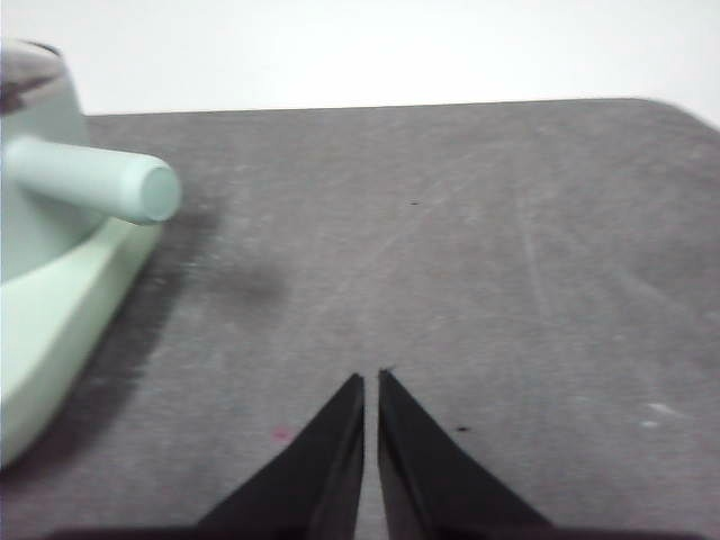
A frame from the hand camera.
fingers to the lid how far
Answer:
26.4 centimeters
